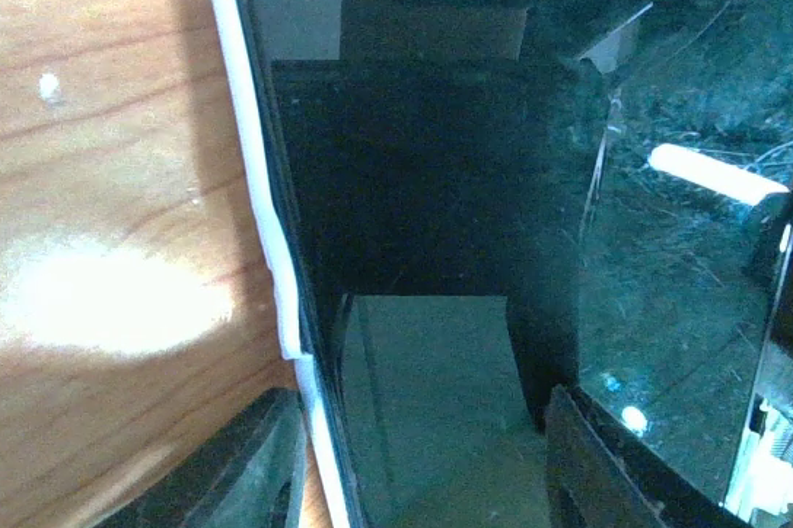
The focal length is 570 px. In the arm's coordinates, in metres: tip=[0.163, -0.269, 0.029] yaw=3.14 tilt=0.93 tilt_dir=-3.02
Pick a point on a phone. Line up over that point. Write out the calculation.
Phone: pixel (529, 88)
Where the gripper would land: (417, 418)
Error right in the image ≈ 0.010 m
Error up in the image ≈ 0.054 m
Image right, in the arm's axes = (cos(yaw), sin(yaw)) = (cos(3.14), sin(3.14)) = (-1.000, 0.002)
Image up, in the arm's axes = (-sin(yaw), cos(yaw)) = (-0.002, -1.000)
Move = error right × image right + error up × image up = 0.010 × (-1.000, 0.002) + 0.054 × (-0.002, -1.000) = (-0.010, -0.054) m
New position = tip + move = (0.163, -0.269) + (-0.010, -0.054) = (0.153, -0.323) m
Distance to move = √((-0.010)² + (-0.054)²) = 0.055 m
Lined up before the move (within 0.02 m)? 0.055 ≥ 0.02, so no
